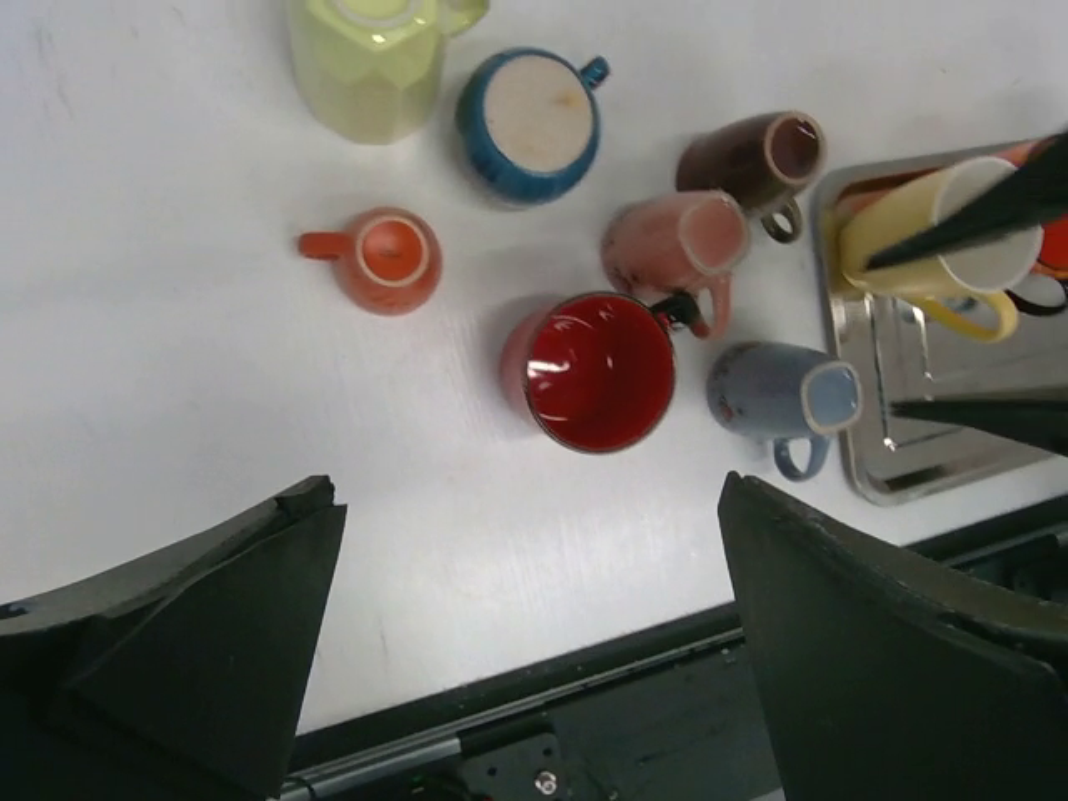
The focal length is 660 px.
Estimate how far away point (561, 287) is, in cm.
43.1
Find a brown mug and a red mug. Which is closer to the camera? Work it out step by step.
Brown mug: at (765, 157), depth ≈ 36.8 cm
Red mug: at (588, 366), depth ≈ 43.3 cm
Compare the depths: 36.8 < 43.3
Closer: brown mug
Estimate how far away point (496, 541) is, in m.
0.43
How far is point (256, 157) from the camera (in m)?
0.38
